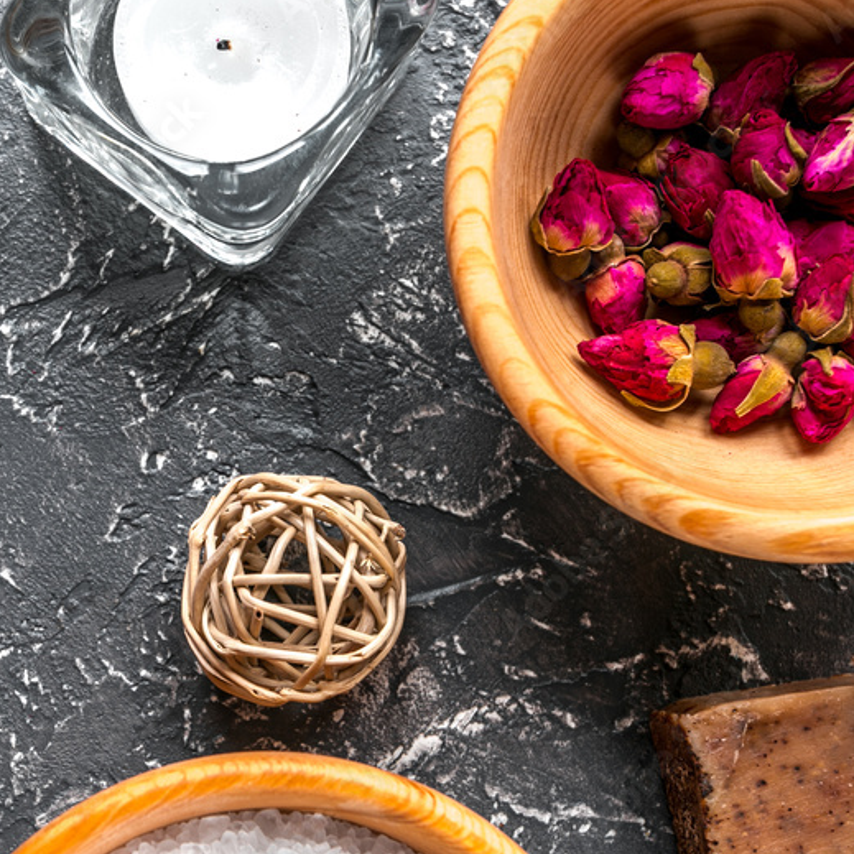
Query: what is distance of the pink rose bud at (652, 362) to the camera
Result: 0.239 m
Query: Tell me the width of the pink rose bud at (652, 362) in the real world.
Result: 0.014 m
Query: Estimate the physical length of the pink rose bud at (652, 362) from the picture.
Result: 0.023 m
